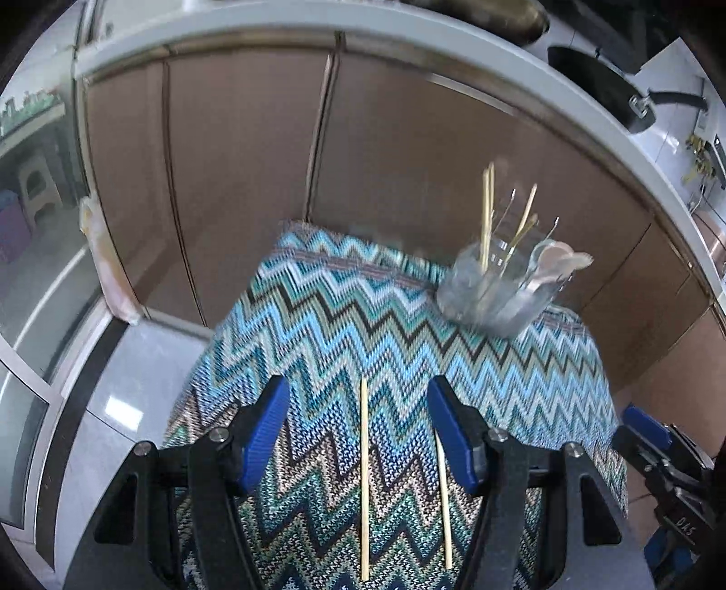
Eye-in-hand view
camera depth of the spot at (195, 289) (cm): 56.5
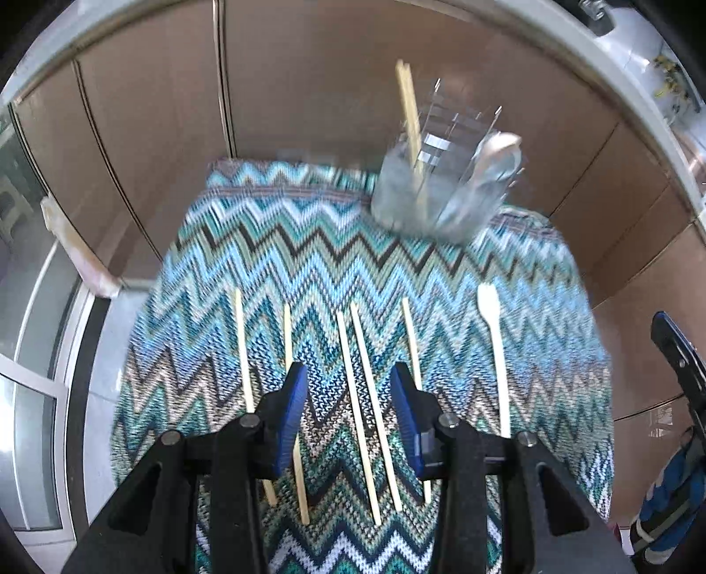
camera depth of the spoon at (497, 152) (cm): 21.8
